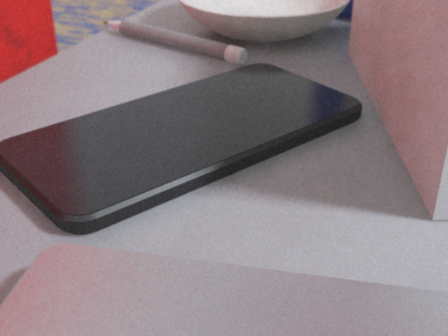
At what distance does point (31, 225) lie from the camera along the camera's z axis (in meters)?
0.224

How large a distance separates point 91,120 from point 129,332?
0.140 m

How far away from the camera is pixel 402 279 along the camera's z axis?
19.8cm

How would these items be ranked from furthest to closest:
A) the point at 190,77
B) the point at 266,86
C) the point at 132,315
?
the point at 190,77 → the point at 266,86 → the point at 132,315

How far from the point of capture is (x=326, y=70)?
14.08 inches

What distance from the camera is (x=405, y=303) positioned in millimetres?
171

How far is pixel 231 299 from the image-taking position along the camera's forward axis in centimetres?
17.3

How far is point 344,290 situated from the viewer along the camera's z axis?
0.578ft

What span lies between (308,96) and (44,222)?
0.469 ft

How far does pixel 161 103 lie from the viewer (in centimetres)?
29.7

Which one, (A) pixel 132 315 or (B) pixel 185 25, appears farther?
(B) pixel 185 25

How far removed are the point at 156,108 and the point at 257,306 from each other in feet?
0.474

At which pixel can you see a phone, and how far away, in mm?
(168, 143), 261 mm

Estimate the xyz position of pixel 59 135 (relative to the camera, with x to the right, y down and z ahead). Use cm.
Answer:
(-7.1, -1.4, 26.8)

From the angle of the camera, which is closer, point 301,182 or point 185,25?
point 301,182

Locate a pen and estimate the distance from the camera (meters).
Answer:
(180, 41), 0.381 meters

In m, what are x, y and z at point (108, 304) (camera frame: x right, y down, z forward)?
(-0.032, 0.038, 0.171)

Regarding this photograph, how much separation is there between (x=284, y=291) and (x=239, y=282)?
13 millimetres

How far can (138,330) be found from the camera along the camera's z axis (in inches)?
6.40
